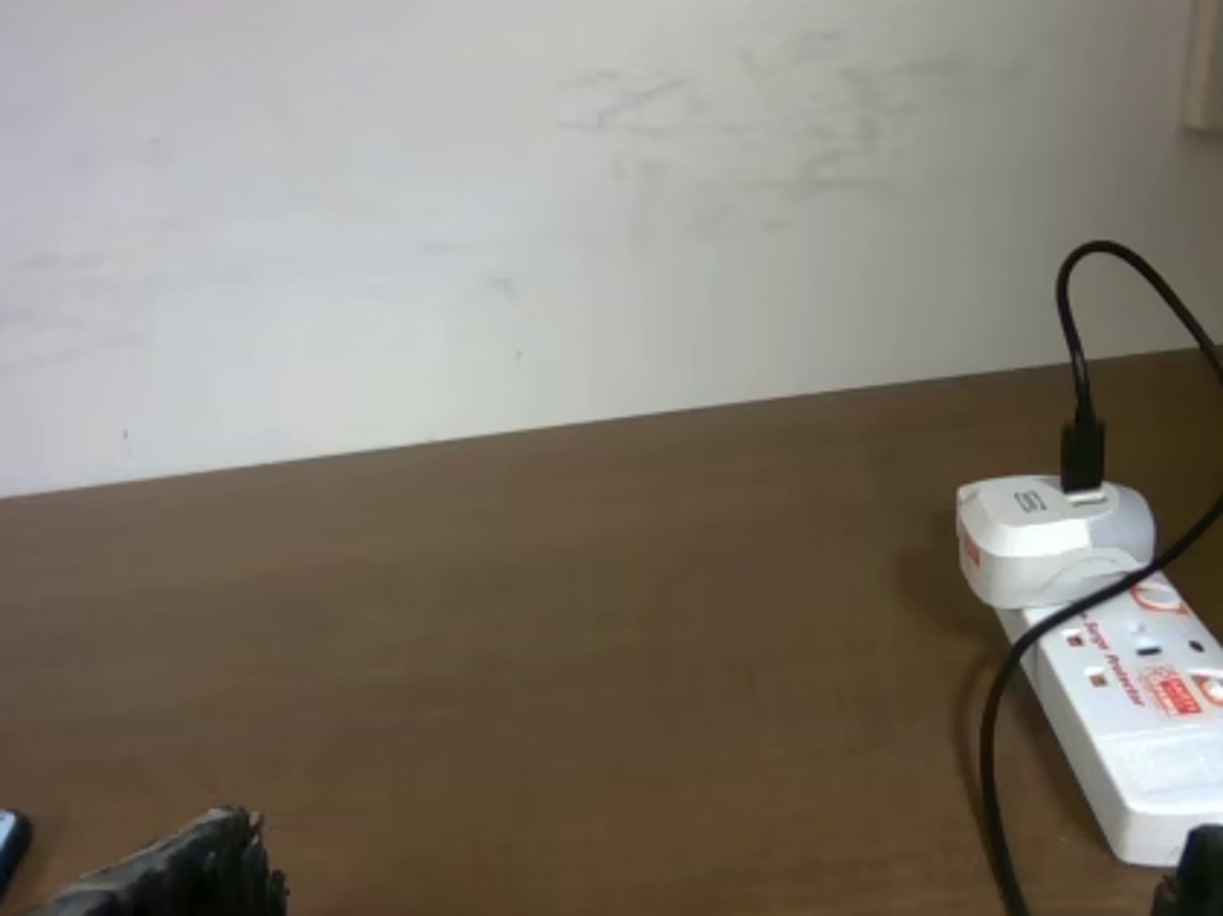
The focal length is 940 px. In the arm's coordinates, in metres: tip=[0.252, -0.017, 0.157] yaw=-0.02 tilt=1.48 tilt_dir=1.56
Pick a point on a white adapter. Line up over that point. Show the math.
White adapter: pixel (1183, 755)
Where the gripper would land: below the picture
Error right in the picture ~ 0.124 m
Error up in the picture ~ 0.151 m
Picture right, in the arm's axes = (cos(yaw), sin(yaw)) = (cos(-0.02), sin(-0.02)) = (1.000, -0.020)
Picture up, in the arm's axes = (-sin(yaw), cos(yaw)) = (0.020, 1.000)
Move = error right * picture right + error up * picture up = 0.124 * (1.000, -0.020) + 0.151 * (0.020, 1.000) = (0.127, 0.149) m
New position = tip + move = (0.252, -0.017) + (0.127, 0.149) = (0.379, 0.132) m
Length of the move = sqrt(0.127**2 + 0.149**2) = 0.196 m
Lined up to begin with (within 0.02 m)? 0.196 >= 0.02, so no
